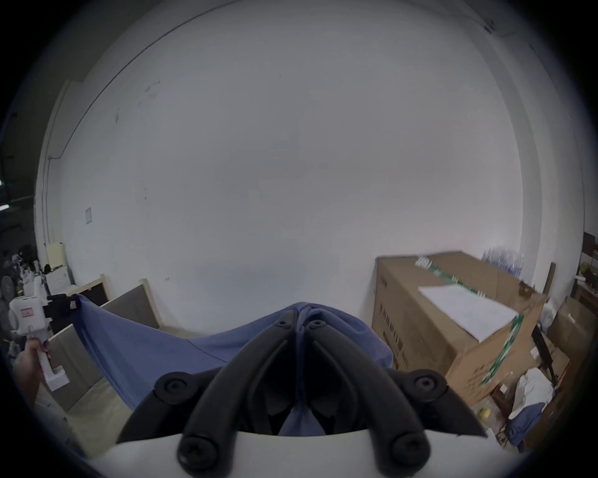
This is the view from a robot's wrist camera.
Comparing the surface at (348, 299) and the surface at (382, 180), the smaller distance from the camera belongs to the surface at (382, 180).
The range from the camera to the surface at (315, 213) is 801 mm.
The distance from the camera to the surface at (214, 250) minus the distance to the surface at (443, 313) comes out to 557 mm.
The surface at (352, 254) has a depth from the camera of 823 mm.
Along the camera's viewing axis, the surface at (429, 300) is 400 mm out.
